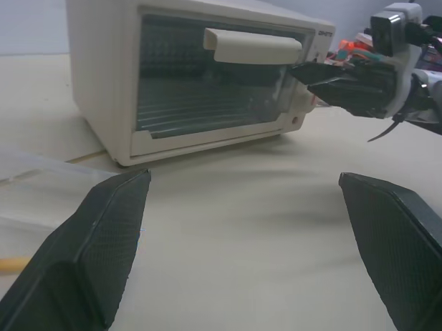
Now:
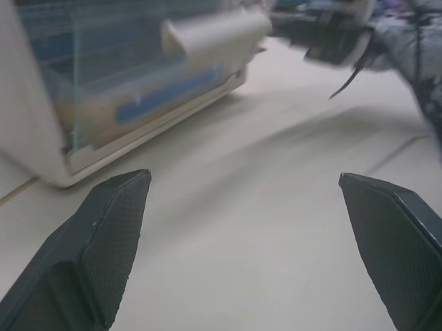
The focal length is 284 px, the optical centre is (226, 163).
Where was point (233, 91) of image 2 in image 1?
[286, 134]
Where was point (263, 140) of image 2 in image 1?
[298, 183]
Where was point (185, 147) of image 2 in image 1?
[228, 167]
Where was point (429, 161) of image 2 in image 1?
hidden
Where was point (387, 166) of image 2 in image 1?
hidden
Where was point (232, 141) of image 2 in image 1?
[269, 175]
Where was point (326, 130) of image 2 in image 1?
hidden
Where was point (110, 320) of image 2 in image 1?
on the gripper
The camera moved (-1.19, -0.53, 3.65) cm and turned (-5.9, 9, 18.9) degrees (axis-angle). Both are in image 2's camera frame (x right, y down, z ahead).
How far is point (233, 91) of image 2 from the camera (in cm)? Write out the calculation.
Same point in image 1: (286, 134)
Lens distortion: small
With the camera's turn undone = (286, 134) rotated by (5.9, -9, -18.9) degrees = (225, 95)
Disparity in x = 225 − 233 = -8 px, too small to triangulate
Depth ≈ 42.8 cm
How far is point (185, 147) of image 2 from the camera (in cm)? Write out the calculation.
Same point in image 1: (228, 167)
Lens distortion: small
With the camera's turn undone = (228, 167) rotated by (5.9, -9, -18.9) degrees = (180, 145)
Disparity in x = 180 − 185 = -5 px, too small to triangulate
Depth ≈ 31.0 cm
